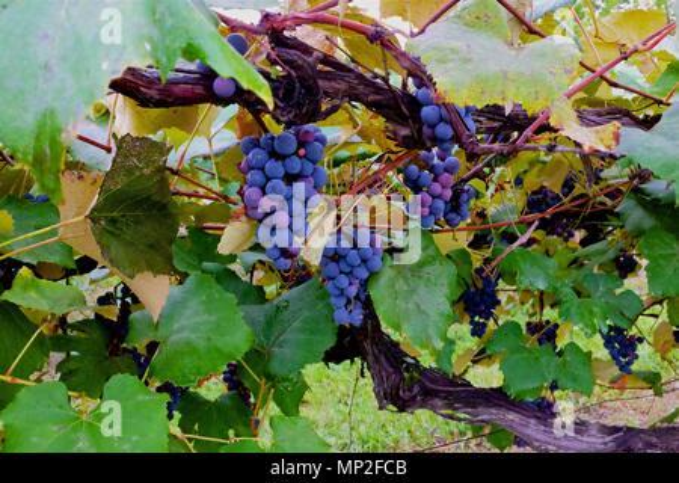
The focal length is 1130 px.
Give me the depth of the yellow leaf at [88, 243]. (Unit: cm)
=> I'd say 103.9 cm.
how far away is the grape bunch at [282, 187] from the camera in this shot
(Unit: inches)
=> Maybe 39.2 in.
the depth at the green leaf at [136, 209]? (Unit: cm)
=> It's roughly 102.5 cm from the lens.
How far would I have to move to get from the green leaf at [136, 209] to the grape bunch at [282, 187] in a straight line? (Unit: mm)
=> Around 139 mm.
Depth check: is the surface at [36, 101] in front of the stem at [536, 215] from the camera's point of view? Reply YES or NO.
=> YES.
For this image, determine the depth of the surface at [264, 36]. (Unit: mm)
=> I'd say 925 mm.
